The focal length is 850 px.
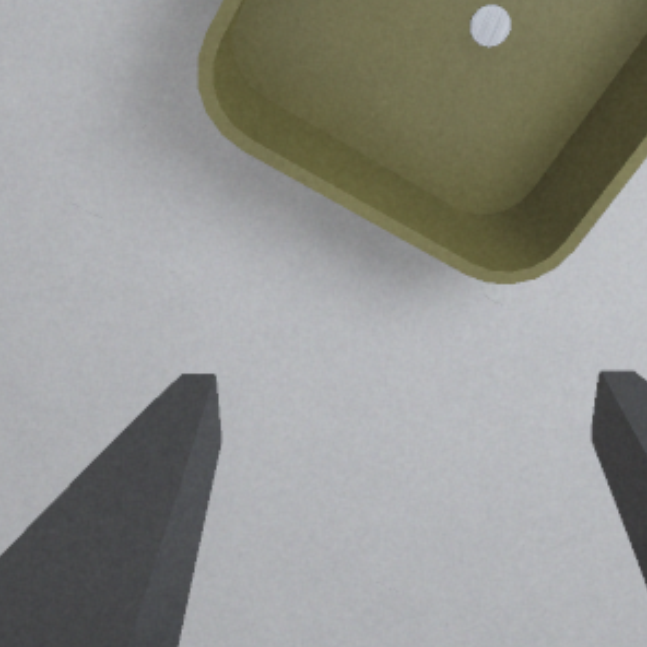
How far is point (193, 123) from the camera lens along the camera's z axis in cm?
44.8

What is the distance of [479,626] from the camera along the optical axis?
62.7cm

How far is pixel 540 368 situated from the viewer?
0.519m

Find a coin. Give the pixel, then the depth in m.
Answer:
(490, 25), 0.414 m

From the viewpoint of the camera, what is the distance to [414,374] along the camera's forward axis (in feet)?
1.715

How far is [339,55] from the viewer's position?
0.426 m

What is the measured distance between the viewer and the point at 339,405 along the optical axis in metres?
0.535

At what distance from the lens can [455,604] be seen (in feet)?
2.024

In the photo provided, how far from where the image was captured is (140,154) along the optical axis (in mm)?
457
